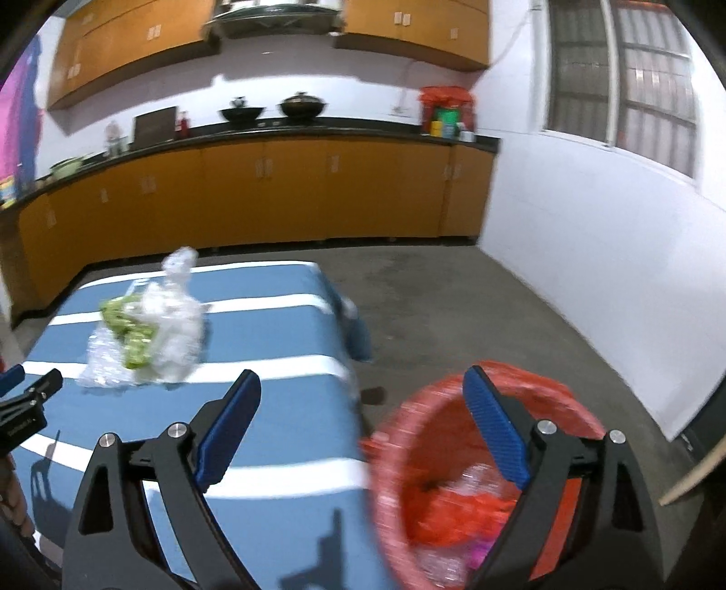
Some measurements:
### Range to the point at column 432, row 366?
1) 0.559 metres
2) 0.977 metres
2

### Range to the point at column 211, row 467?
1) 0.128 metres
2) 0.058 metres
2

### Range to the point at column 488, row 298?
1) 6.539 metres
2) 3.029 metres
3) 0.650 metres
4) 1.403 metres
4

